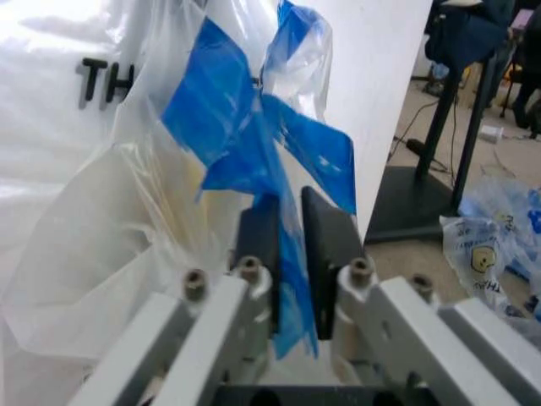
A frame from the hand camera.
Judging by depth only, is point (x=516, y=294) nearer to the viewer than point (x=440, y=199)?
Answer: yes
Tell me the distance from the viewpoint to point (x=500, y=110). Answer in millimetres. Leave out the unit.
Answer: 2935
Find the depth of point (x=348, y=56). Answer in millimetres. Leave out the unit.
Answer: 443
